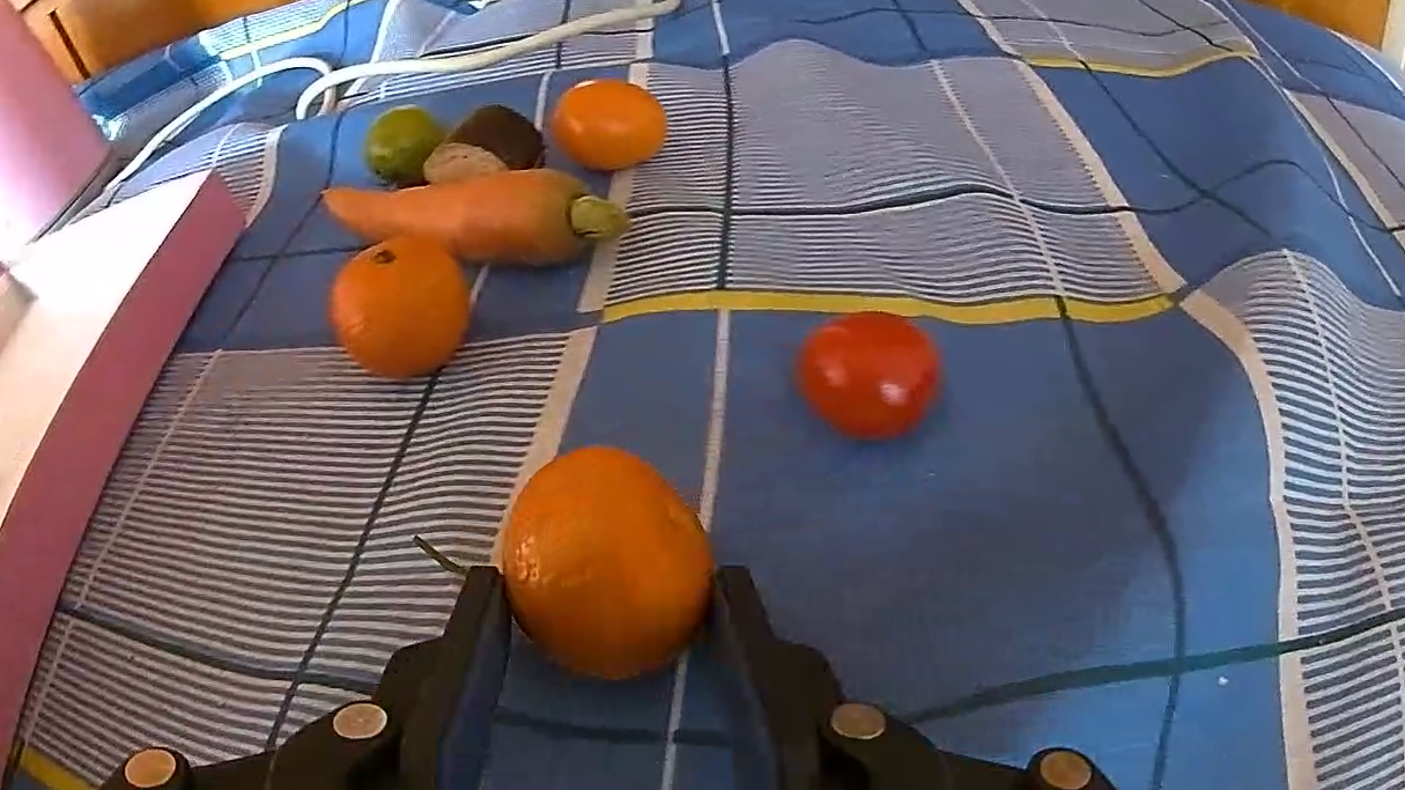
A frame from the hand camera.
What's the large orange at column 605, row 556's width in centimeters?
3.8 centimeters.
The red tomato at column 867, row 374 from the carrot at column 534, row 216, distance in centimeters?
10.7 centimeters.
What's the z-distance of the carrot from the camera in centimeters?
20.1 centimeters.
